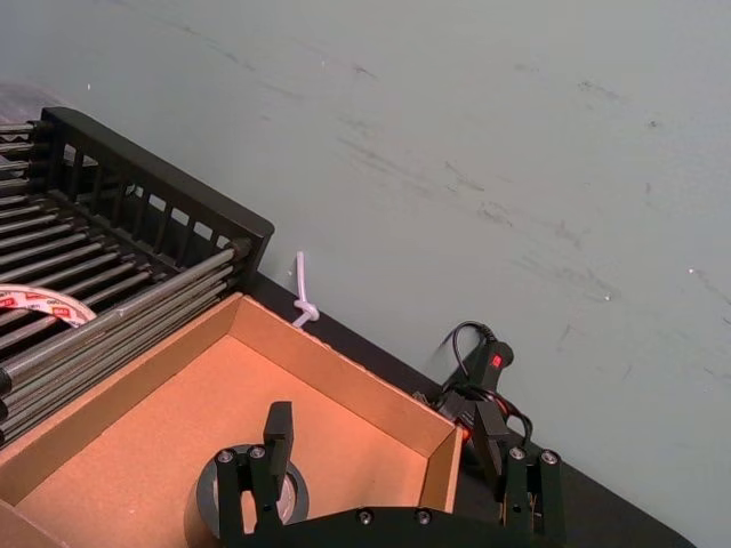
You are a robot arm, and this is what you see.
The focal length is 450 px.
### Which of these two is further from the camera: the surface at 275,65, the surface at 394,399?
the surface at 275,65

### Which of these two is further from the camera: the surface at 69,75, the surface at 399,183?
the surface at 69,75

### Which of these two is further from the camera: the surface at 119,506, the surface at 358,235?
the surface at 358,235

